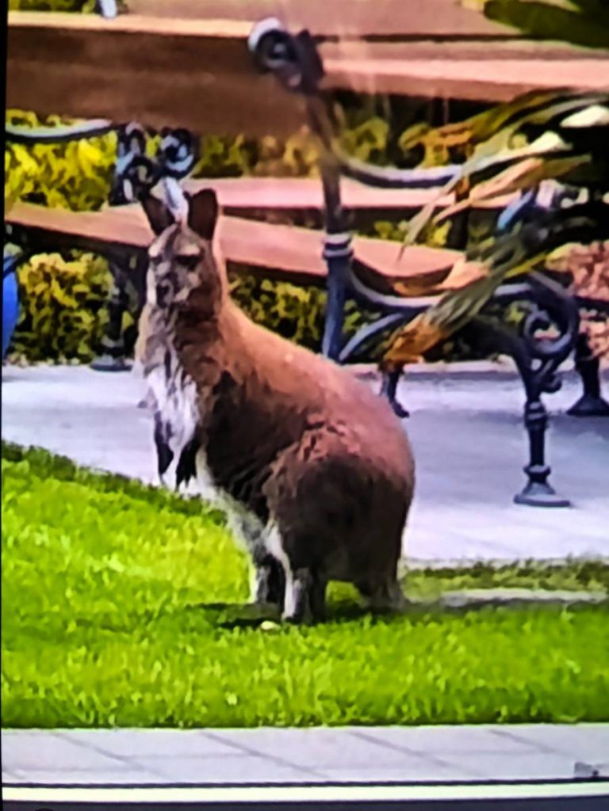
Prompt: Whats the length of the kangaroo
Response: roughly 0.83 meters

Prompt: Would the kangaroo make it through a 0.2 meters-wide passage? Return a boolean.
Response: false

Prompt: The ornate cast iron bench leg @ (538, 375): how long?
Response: roughly 0.41 meters

